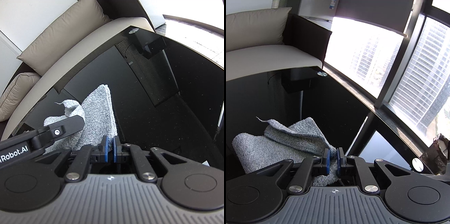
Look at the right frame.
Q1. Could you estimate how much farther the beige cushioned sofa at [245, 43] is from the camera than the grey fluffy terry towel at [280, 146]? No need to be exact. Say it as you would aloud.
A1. fifty-four centimetres

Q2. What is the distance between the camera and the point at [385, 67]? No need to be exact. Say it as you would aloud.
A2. one hundred three centimetres

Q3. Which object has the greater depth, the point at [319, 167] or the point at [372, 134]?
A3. the point at [372, 134]

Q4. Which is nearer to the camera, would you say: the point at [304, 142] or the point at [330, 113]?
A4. the point at [304, 142]

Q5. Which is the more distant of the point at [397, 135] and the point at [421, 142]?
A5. the point at [421, 142]

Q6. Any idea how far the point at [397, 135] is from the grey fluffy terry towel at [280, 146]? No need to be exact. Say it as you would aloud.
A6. twenty-eight centimetres

